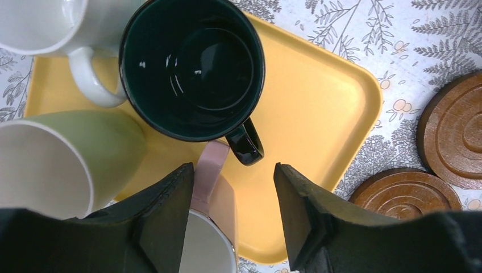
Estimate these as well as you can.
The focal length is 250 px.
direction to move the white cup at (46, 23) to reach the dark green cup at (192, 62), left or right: right
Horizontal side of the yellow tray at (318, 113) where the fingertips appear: left
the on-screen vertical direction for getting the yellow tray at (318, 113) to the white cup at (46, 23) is up
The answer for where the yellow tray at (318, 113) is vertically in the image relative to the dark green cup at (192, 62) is down.
